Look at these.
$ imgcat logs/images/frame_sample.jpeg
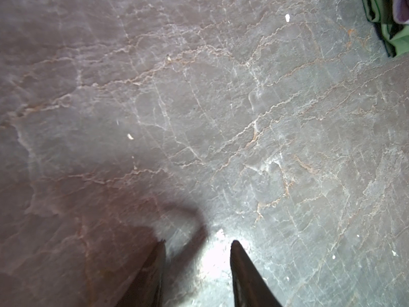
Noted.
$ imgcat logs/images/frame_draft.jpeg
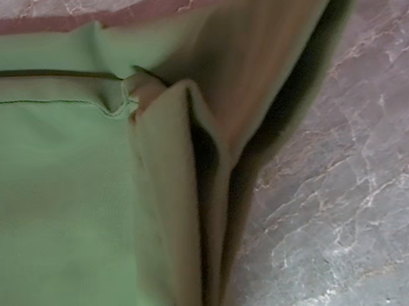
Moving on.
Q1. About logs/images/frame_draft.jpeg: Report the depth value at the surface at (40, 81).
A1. 221 mm

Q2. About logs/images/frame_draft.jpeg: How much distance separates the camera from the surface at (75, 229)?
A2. 222 mm

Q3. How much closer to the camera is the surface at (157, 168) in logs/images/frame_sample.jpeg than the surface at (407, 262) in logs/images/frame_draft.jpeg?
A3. 109 mm

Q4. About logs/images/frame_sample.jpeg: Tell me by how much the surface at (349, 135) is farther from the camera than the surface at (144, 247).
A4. 84 mm

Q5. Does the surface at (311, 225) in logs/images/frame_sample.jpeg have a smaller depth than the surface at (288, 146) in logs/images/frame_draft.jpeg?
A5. Yes

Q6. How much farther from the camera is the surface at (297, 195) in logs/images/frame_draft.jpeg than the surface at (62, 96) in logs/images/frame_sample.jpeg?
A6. 131 mm

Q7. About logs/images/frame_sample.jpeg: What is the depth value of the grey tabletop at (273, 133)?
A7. 140 mm

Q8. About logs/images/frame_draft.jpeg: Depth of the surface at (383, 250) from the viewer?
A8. 213 mm

